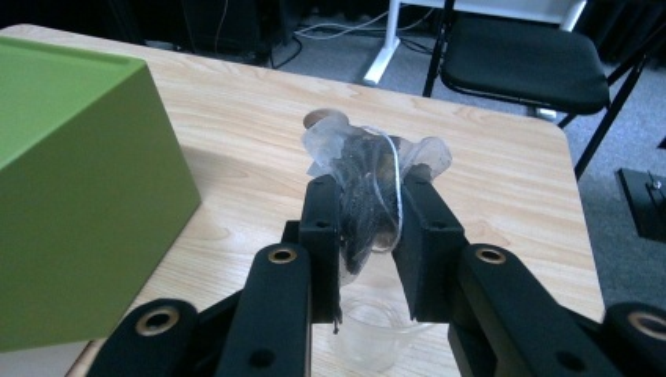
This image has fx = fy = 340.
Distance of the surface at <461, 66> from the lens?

Approximately 31.5 inches

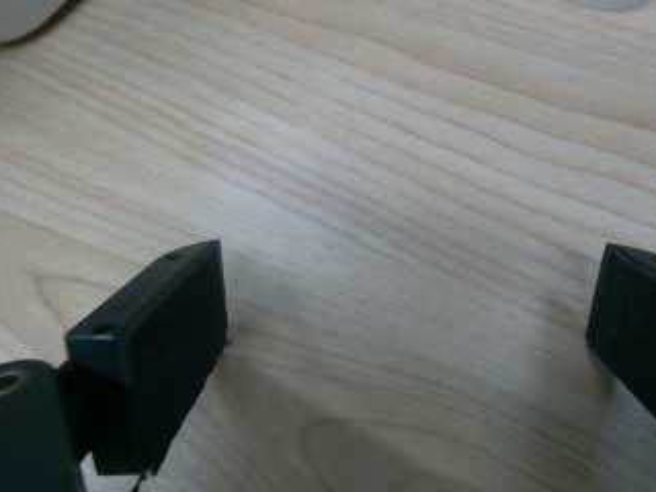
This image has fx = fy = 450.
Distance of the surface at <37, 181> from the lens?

Approximately 5.1 inches

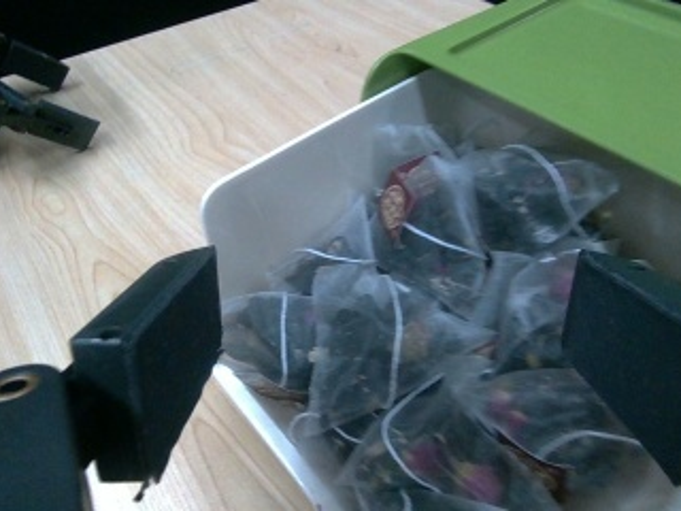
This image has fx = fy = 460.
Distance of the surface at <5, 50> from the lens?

Approximately 13.4 inches

